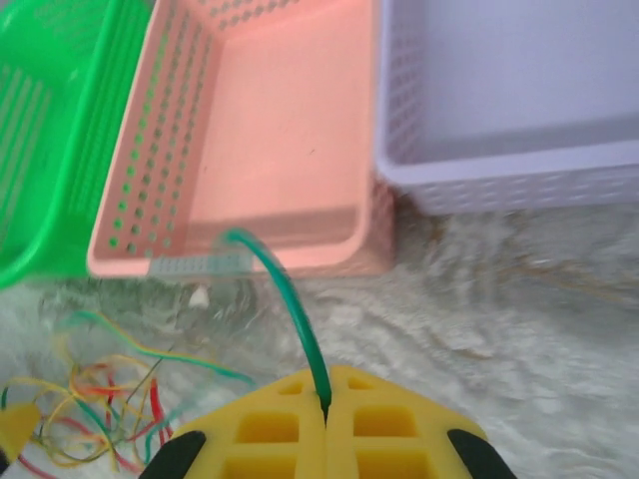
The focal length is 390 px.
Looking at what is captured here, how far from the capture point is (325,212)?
0.980ft

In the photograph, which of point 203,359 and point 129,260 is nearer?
point 129,260

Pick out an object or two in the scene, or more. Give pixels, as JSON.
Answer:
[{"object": "green cable", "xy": [291, 300]}]

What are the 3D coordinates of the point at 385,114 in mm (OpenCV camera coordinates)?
(35, -67, 209)

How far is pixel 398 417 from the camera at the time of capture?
0.07 meters

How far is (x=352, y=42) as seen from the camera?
13.51 inches

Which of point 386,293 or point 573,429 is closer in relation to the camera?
point 573,429

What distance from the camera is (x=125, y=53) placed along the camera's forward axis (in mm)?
365

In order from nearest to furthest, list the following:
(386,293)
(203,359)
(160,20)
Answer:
(386,293), (203,359), (160,20)

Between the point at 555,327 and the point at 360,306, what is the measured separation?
115 mm

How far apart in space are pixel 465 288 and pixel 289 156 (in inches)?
7.08

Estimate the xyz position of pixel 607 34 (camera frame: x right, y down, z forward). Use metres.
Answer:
(0.186, -0.134, 0.251)

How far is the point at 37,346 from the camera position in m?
0.40

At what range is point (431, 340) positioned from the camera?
0.24 meters

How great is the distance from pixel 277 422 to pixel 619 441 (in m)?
0.20

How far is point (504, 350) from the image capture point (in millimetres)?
221

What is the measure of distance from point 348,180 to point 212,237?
0.13 metres

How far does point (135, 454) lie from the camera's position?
11.98 inches
